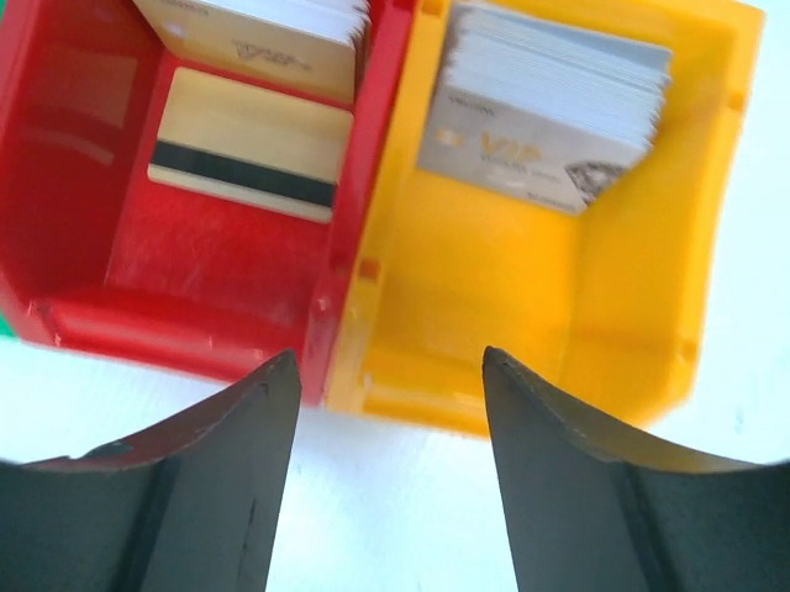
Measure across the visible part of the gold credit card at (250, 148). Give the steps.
Actual size ≈ 5.3 cm
Edges: (237, 200), (266, 90)
Size in the image = √((266 − 237)² + (200 − 90)²) = 114 px
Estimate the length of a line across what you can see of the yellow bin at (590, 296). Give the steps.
Actual size ≈ 11.6 cm
Edges: (379, 176), (712, 239)
Size in the image = √((712 − 379)² + (239 − 176)²) = 339 px
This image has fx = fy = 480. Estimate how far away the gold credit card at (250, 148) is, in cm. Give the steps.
Distance from the camera = focal length × actual size / size in the image = 480 × 5.3 / 114 = 22.3 cm
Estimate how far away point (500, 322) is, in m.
0.233
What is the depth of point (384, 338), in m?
0.230
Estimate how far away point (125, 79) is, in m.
0.196
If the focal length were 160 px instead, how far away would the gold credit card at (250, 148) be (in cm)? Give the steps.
Distance from the camera = focal length × actual size / size in the image = 160 × 5.3 / 114 = 7.4 cm
